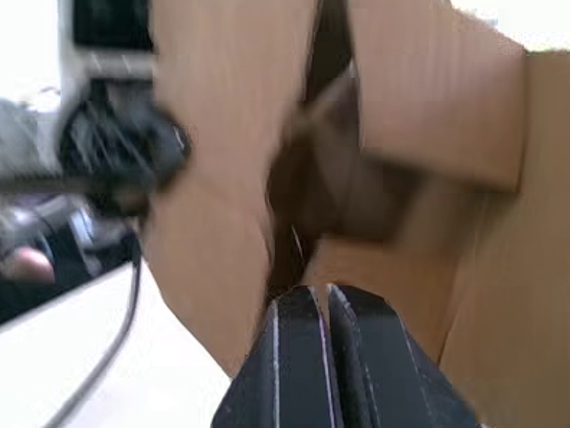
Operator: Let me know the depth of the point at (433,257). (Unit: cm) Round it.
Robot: 12
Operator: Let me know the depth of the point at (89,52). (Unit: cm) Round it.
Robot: 21
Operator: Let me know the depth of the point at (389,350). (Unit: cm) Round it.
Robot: 7
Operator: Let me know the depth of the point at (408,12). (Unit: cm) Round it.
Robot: 10
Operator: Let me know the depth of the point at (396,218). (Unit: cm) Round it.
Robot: 12
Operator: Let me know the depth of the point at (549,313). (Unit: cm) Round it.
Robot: 10
